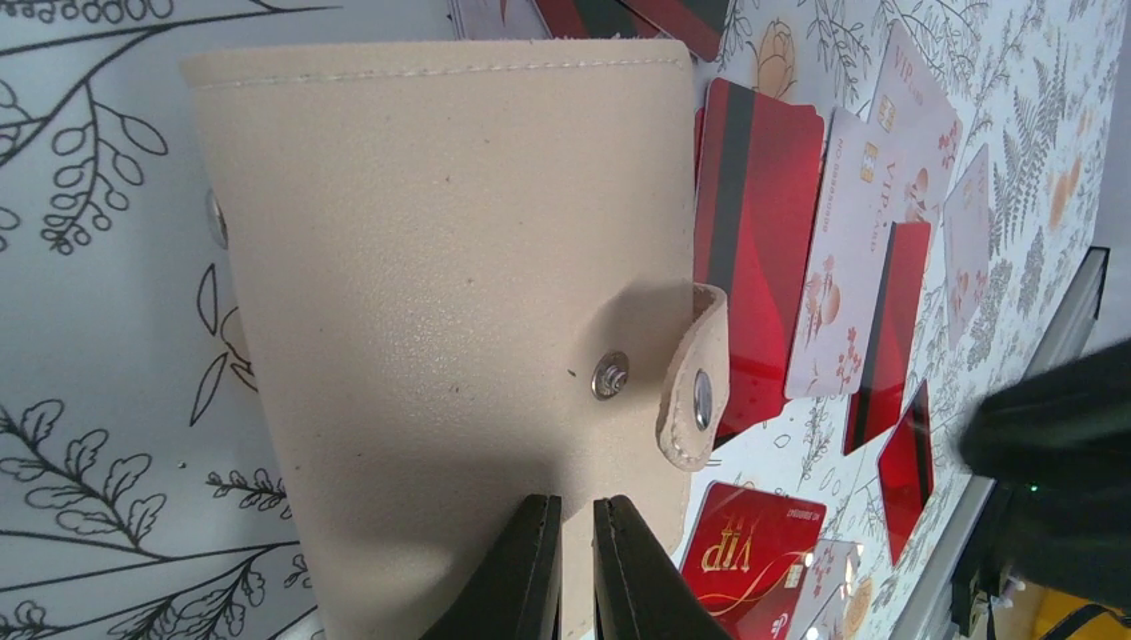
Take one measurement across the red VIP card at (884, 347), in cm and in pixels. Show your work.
Actual size ≈ 8.5 cm
Opposite edges: (869, 440), (906, 223)
Apparent size = √((906 − 869)² + (440 − 223)²) = 220 px
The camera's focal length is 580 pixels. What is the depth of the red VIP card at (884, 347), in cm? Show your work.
Depth = focal length × actual size / apparent size = 580 × 8.5 / 220 = 22.4 cm
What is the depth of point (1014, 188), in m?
0.31
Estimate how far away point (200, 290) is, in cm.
6.9
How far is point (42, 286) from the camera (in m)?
0.06
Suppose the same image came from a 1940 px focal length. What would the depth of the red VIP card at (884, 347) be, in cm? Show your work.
Depth = focal length × actual size / apparent size = 1940 × 8.5 / 220 = 75.0 cm
